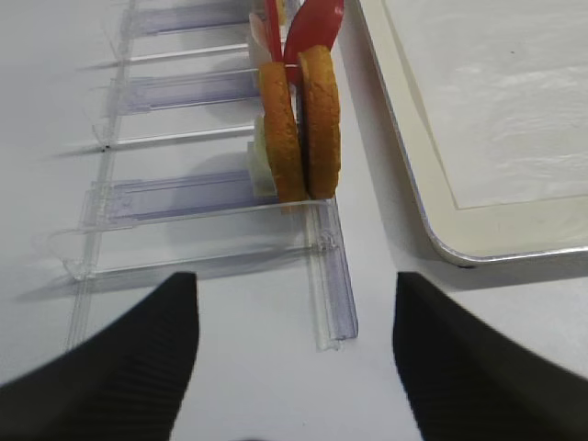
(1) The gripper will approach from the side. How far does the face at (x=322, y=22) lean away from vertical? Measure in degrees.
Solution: 40
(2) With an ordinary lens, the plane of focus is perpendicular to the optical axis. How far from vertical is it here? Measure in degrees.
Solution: 59
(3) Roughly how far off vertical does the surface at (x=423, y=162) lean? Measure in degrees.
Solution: 89
